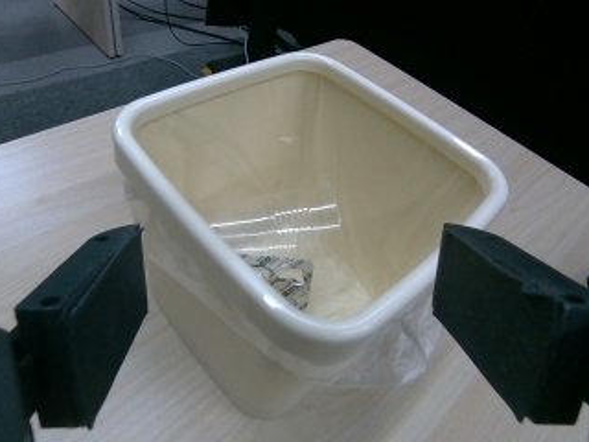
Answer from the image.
From where the camera sits, does the spot at pixel 102,271 lie nearer than the crumpled printed wrapper at 282,275?
yes
How much farther off is the spot at pixel 30,267 than the spot at pixel 78,319, in centimeters? A rough figure will do.
The spot at pixel 30,267 sits 22 cm further back.
depth of the spot at pixel 282,227
[centimeters] A rough figure will do.
Roughly 34 cm from the viewpoint.
What is the distance between the camera and the spot at pixel 21,91, in centimeters? A rough figure will do.
Estimated at 135 cm.
Looking at this photo, what's the depth of the spot at pixel 236,398, in centimeters? A rough figure will do.
Somewhere near 24 cm.
What's the depth to the spot at pixel 370,417, in centimeters? A rough figure will do.
Depth: 27 cm.
